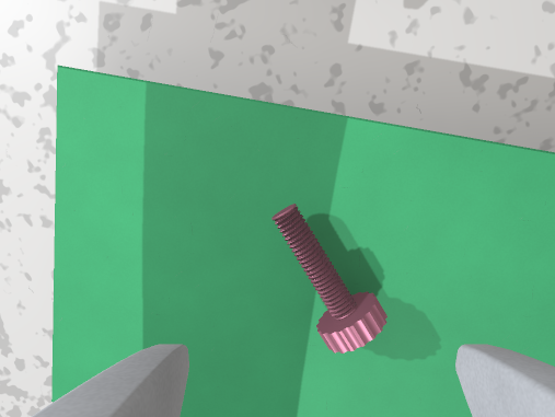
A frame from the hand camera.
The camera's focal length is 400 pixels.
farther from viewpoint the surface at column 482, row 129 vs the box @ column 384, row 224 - the surface at column 482, row 129
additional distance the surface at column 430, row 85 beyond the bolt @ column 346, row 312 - 4 centimeters
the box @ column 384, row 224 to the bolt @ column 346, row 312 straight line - 4 centimeters
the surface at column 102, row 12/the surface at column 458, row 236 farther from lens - the surface at column 102, row 12
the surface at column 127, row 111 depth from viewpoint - 18 centimeters
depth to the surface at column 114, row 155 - 18 centimeters
